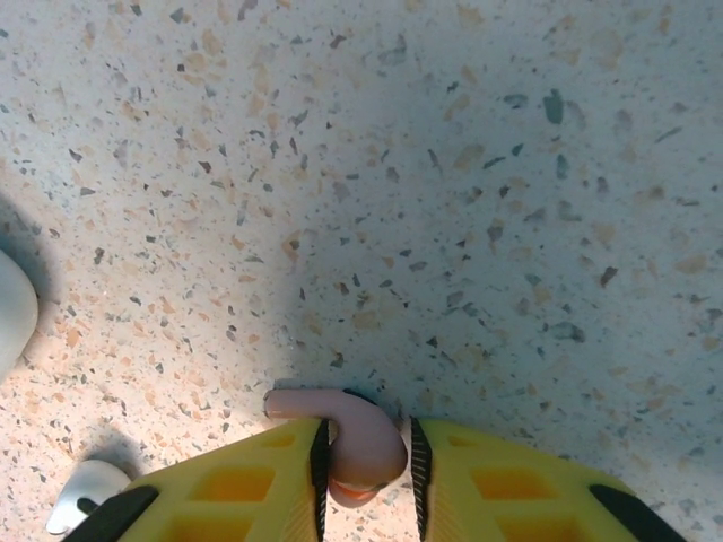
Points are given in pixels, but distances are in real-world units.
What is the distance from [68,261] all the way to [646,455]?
0.420 feet

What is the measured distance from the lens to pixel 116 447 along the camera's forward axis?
0.376 ft

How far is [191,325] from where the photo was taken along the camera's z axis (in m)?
0.098

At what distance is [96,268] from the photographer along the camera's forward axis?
10.0cm

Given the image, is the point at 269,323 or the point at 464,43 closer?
the point at 464,43

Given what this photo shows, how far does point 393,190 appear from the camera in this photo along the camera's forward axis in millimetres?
79

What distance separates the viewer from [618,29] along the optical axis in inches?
2.54

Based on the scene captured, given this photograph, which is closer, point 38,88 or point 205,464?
point 205,464

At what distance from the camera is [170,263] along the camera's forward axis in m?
0.094

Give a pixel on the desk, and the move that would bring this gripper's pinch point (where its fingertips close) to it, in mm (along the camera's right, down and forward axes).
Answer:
(475, 203), offset (18, -47, -17)

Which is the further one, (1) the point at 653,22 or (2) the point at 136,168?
(2) the point at 136,168

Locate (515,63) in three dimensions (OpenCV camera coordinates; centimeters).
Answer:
(2.4, -3.3, 6.9)

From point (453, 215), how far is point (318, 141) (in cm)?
2.8

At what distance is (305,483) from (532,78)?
71mm

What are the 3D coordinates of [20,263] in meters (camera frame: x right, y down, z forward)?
(-0.081, -0.003, 0.104)

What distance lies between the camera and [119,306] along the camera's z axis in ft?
0.332

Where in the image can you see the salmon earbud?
[356,440]

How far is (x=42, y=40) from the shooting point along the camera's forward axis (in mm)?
87
